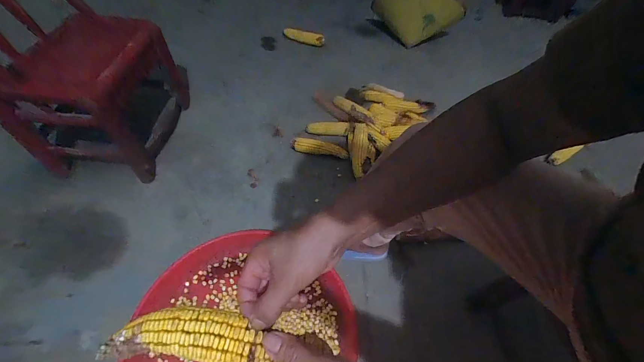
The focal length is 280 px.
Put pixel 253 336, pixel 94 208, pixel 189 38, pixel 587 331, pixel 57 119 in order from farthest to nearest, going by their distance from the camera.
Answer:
pixel 189 38 → pixel 94 208 → pixel 57 119 → pixel 587 331 → pixel 253 336

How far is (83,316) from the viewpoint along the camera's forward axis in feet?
2.074

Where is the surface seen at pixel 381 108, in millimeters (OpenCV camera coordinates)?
(244, -297, 1139)

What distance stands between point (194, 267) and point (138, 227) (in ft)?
0.850

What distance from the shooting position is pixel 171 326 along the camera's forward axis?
0.820ft

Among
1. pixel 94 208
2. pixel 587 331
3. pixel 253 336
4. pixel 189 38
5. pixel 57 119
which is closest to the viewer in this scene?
pixel 253 336

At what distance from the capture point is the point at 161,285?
2.166 ft

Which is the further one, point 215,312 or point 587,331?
point 587,331

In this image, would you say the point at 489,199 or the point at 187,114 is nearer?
the point at 489,199

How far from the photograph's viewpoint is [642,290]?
0.976ft

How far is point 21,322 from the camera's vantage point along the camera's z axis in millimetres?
608

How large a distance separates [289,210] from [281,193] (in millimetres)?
62

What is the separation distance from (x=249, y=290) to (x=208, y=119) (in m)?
0.910

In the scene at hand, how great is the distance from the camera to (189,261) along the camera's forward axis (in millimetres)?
681

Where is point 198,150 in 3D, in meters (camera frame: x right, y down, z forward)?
(-0.423, -0.104, 0.952)

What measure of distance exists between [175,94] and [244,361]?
976 mm

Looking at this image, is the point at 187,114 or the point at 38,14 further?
the point at 187,114

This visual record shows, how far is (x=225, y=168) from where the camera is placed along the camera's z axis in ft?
3.034

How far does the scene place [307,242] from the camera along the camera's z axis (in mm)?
265

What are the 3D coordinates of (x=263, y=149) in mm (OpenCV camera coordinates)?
(-201, -110, 961)

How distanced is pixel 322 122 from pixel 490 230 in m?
0.739

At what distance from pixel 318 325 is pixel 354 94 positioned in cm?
87.2

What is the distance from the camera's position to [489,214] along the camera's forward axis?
37.8cm
